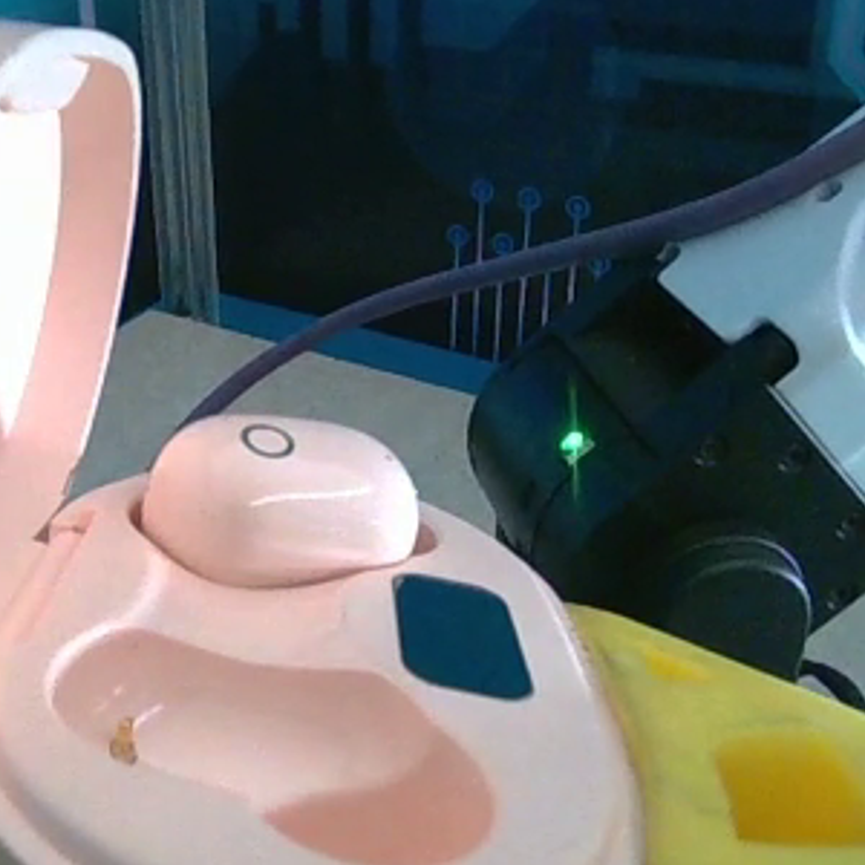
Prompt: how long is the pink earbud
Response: 2 cm.

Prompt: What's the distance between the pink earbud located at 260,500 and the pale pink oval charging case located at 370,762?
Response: 2 cm.

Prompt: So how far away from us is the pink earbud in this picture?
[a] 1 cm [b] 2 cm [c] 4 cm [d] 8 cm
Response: [d]

